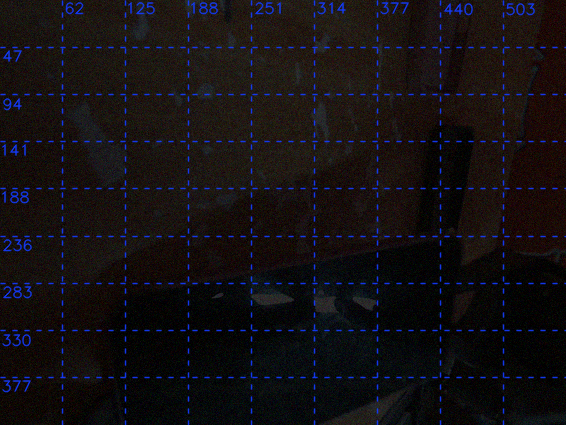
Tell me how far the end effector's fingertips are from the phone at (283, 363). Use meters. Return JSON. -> {"value_m": 0.022}
